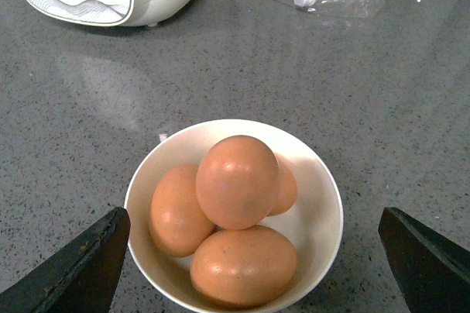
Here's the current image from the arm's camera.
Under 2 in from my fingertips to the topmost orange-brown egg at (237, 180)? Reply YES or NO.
YES
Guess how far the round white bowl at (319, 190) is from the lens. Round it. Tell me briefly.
Roughly 7 in from the viewpoint.
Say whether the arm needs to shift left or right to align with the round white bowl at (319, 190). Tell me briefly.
Going by the photo, right.
